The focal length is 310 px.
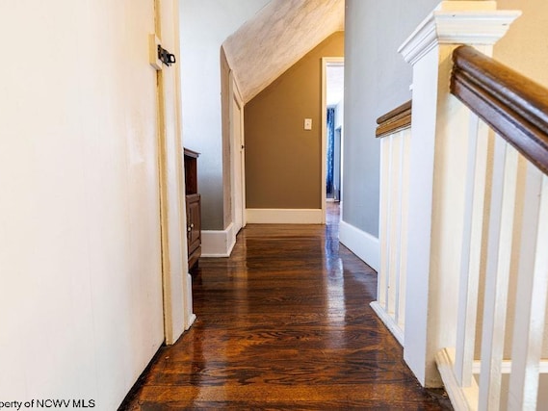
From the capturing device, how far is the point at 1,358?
1.42 feet

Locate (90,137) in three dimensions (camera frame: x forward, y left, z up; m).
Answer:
(0.64, 0.38, 0.14)

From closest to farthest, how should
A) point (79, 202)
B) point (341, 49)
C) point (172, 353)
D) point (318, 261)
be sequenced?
point (79, 202) < point (172, 353) < point (318, 261) < point (341, 49)

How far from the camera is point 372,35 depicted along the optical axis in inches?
79.7

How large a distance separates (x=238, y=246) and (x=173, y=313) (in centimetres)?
148

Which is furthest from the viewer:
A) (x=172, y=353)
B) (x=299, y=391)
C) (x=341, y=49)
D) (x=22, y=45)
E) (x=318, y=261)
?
(x=341, y=49)

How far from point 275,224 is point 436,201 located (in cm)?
301

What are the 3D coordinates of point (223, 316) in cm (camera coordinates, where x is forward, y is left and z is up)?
(128, 21, -46)

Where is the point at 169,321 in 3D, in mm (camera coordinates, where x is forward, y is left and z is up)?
(1058, 356, -397)

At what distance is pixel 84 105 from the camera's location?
617mm

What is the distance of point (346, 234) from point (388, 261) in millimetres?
1307

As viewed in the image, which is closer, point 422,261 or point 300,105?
point 422,261

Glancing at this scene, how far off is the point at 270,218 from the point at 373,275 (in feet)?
7.20

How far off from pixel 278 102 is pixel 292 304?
115 inches

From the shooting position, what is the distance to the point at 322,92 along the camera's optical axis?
3.72 m

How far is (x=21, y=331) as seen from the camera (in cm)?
46

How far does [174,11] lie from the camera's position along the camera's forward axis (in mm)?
1134

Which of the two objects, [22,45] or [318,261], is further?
[318,261]

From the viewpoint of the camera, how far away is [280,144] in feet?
12.4

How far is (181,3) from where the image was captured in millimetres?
2029

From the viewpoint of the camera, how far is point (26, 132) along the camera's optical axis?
47 centimetres

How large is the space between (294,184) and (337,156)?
4.67 meters

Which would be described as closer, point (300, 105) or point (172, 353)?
point (172, 353)
